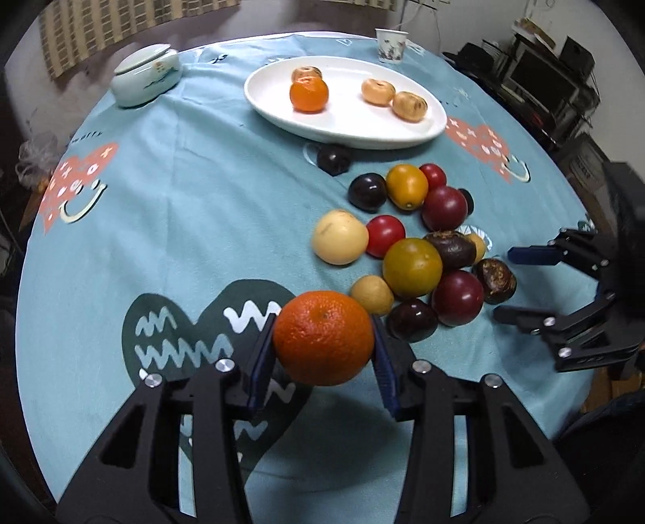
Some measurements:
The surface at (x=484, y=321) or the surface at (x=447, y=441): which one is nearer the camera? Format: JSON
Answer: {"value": "surface at (x=447, y=441)"}
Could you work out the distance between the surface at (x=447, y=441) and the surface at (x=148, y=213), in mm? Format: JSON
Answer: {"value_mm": 242}
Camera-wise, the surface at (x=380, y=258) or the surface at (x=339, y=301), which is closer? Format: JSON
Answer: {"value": "surface at (x=339, y=301)"}
